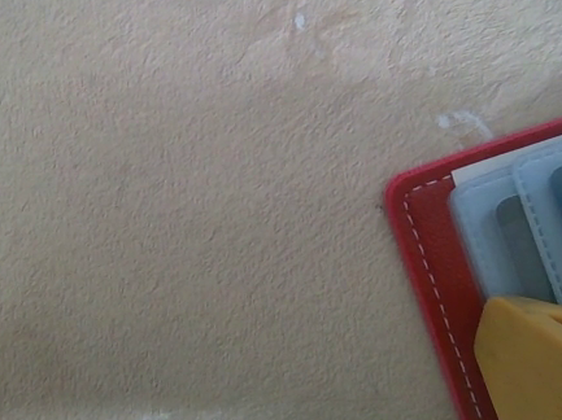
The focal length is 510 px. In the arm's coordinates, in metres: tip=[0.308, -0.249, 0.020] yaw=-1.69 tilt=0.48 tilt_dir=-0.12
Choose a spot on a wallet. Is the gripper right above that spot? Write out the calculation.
Wallet: at (526, 214)
Going straight down, the gripper lands at: (221, 317)
Gap right in the image ≈ 0.055 m
Gap up in the image ≈ 0.022 m
Image right, in the arm's axes = (cos(yaw), sin(yaw)) = (cos(-1.69), sin(-1.69)) = (-0.119, -0.993)
Image up, in the arm's axes = (-sin(yaw), cos(yaw)) = (0.993, -0.119)
Move = gap right × image right + gap up × image up = 0.055 × (-0.119, -0.993) + 0.022 × (0.993, -0.119) = (0.015, -0.057) m
New position = tip + move = (0.308, -0.249) + (0.015, -0.057) = (0.323, -0.306) m
Length of the move = √(0.015² + (-0.057)²) = 0.059 m
Lined up (within 0.02 m)? 0.059 ≥ 0.02, so no
